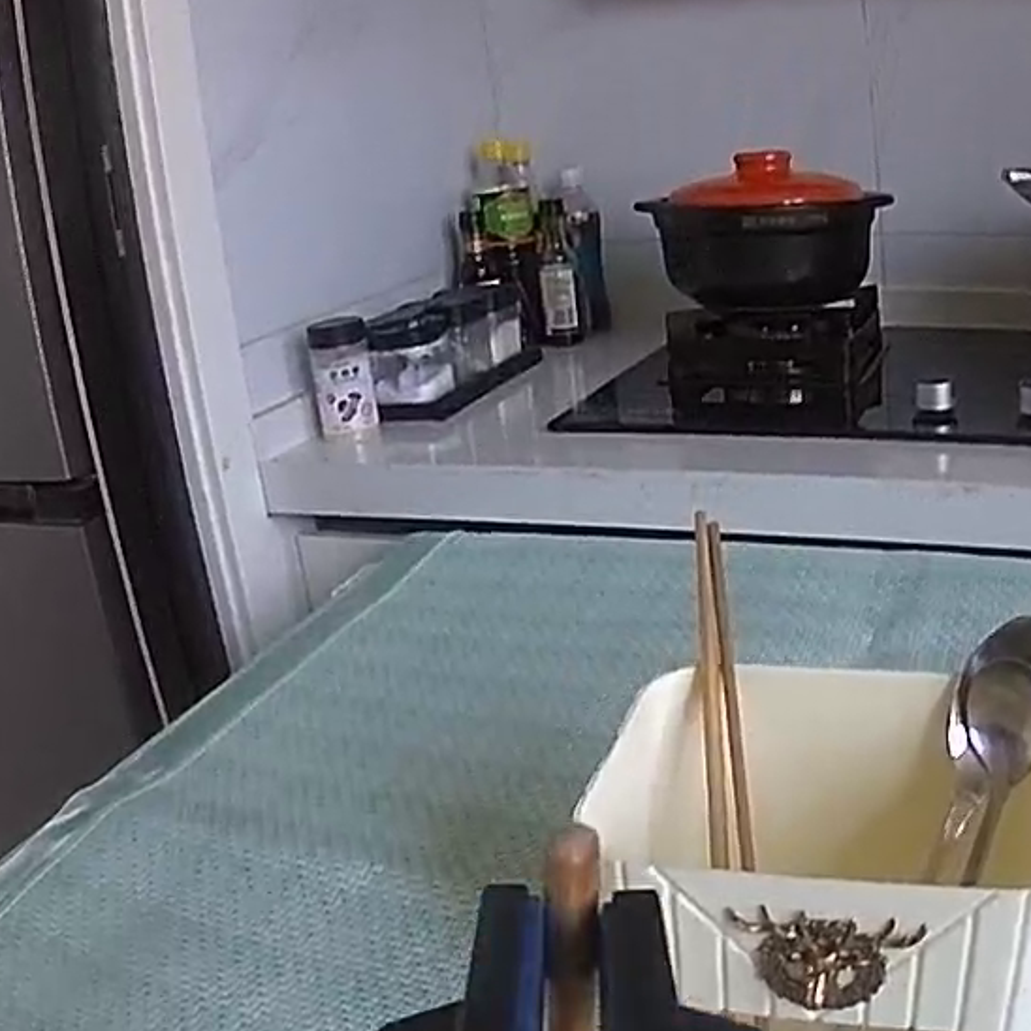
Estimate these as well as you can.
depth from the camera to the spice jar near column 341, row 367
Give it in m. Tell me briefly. The depth is 1.025 m.
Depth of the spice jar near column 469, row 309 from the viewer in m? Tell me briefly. Somewhere near 1.161 m.
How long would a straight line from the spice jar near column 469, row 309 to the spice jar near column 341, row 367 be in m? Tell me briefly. Close to 0.194 m.
